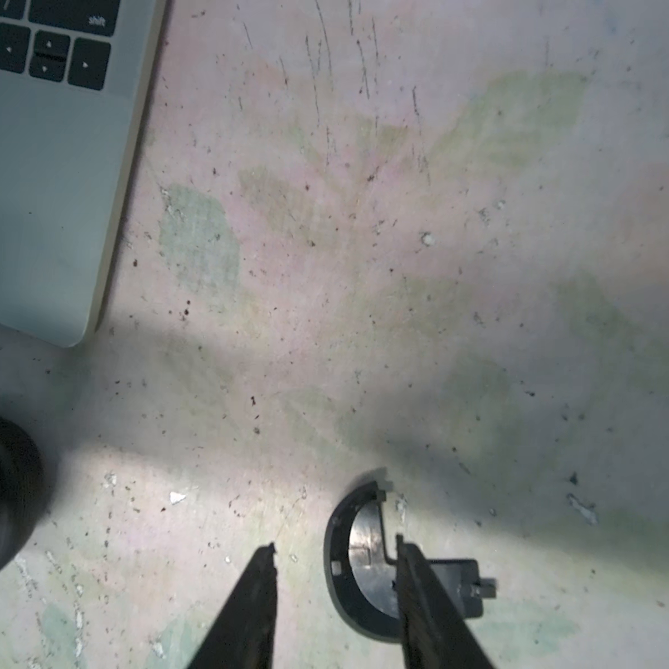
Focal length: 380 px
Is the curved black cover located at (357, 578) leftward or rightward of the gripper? right
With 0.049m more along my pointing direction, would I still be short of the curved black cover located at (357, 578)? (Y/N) N
